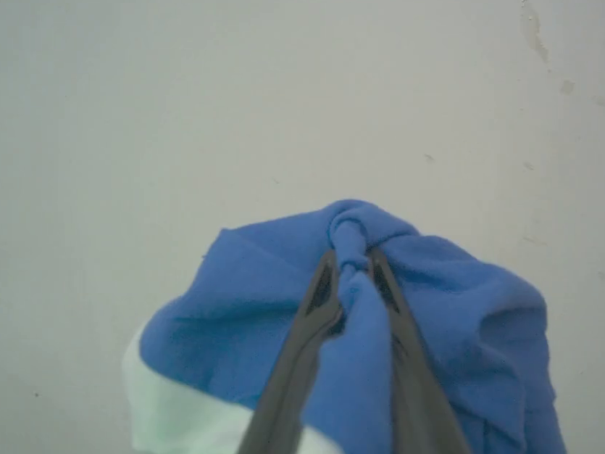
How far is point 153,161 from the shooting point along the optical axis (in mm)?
442

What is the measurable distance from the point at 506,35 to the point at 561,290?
12.27 inches

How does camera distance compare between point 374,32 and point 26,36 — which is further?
point 26,36

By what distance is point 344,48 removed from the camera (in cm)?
38.5

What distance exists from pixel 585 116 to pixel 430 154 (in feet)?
0.589

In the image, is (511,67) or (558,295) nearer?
(511,67)

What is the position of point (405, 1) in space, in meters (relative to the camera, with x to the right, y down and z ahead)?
(0.110, -0.246, 0.363)

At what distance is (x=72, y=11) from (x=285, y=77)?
0.251 meters

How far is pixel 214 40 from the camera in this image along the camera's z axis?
40.7 centimetres

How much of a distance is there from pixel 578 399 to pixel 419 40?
499 millimetres

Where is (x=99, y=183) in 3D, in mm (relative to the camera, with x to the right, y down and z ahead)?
(-234, -52, 457)

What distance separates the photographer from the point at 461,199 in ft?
1.273

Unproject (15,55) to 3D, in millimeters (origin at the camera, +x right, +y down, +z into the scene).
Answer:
(-331, -199, 447)

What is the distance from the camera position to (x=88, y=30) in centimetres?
42.7

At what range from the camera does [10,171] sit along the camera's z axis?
1.560 ft

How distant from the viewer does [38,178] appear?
47.0 cm

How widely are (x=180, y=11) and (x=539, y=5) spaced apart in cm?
39.6

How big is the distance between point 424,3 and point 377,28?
2.28 inches

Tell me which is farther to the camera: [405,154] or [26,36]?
[26,36]

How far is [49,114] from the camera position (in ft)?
1.486

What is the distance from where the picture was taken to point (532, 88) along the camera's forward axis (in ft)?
1.155
